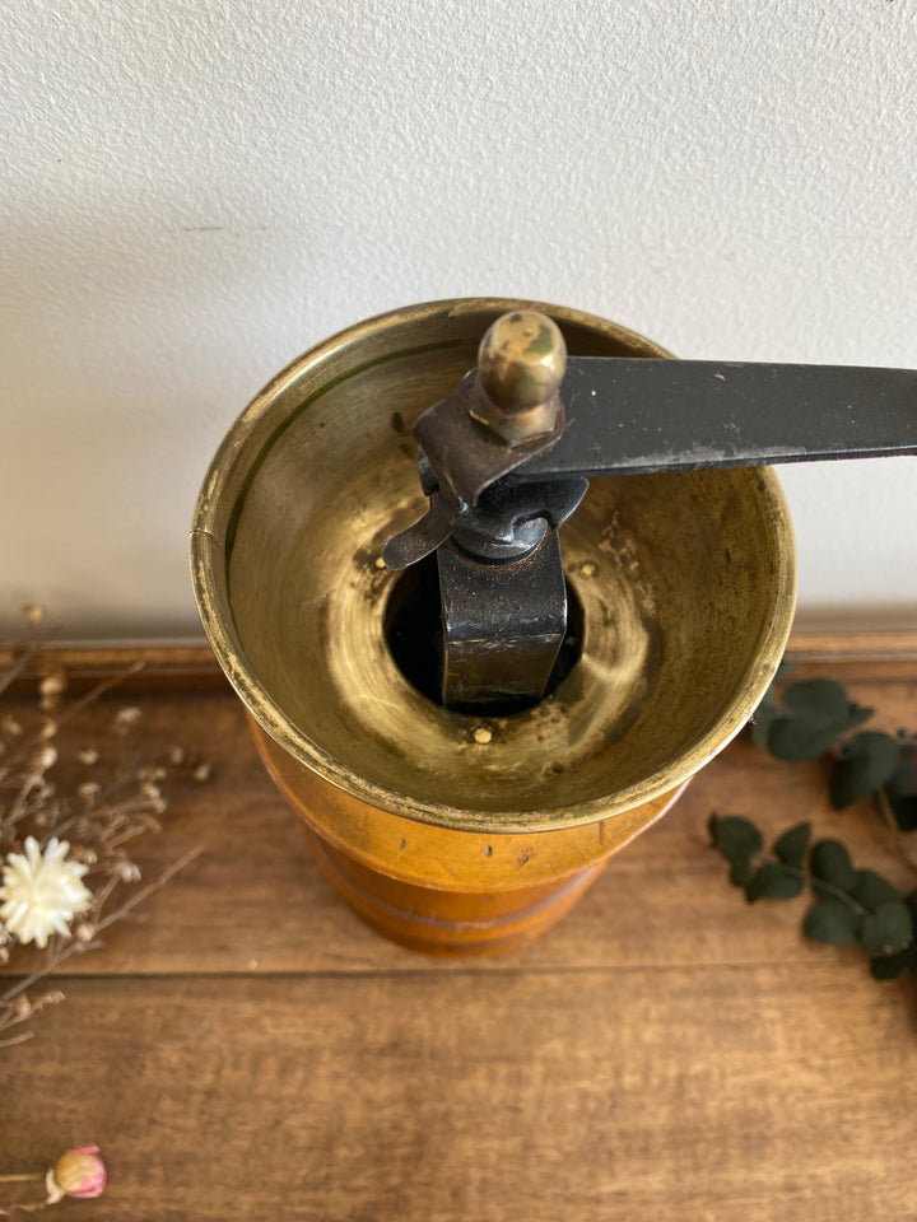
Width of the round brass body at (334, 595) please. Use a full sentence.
The round brass body at (334, 595) is approximately 3.7 inches in width.

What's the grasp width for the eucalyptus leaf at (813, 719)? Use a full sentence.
To grasp the eucalyptus leaf at (813, 719), the gripper must open about 1.0 inches.

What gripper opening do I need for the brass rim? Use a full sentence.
The true width of the brass rim is 3.6 inches.

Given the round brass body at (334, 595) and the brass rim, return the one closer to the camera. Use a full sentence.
Of the round brass body at (334, 595) and the brass rim, the lower depth value goes to the brass rim.

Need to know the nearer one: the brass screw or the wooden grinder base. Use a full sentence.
Weighing the brass screw against the wooden grinder base for camera distance, the nearer is the brass screw.

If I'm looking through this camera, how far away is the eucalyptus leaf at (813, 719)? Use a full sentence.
The distance from the camera to the eucalyptus leaf at (813, 719) comes out to 12.6 inches.

